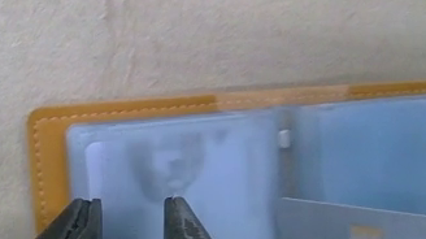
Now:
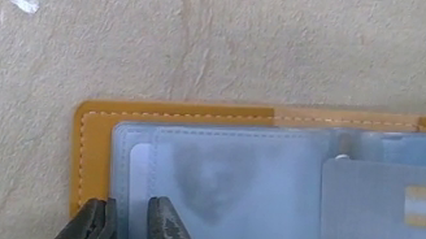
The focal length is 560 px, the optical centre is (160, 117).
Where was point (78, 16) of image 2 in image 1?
[8, 25]
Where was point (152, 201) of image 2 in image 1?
moved
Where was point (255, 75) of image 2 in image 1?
[179, 72]
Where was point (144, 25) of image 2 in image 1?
[71, 30]
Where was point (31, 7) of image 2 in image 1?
out of view
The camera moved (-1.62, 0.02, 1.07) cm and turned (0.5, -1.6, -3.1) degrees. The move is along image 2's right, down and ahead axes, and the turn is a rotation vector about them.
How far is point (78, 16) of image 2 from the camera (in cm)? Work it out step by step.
Same point in image 1: (8, 25)
Lens distortion: small
Without the rotation = (8, 25) rotated by (-0.5, 1.6, 3.1) degrees = (30, 23)
Parallax in x = 30 − 78 = -48 px
Pixels from centre = 30 − 160 = -130 px
Depth = (focal length × move right − pixels from centre × move ahead) ÷ parallax = (560 × (-1.62) − (-130) × 1.07) ÷ (-48) = (-907.2 − (-139.1)) ÷ (-48) = -768.1 ÷ (-48) = 16.0 cm
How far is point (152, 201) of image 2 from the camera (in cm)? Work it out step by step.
Same point in image 1: it moved, so can't triangulate
Depth by eye ≈ 13.8 cm
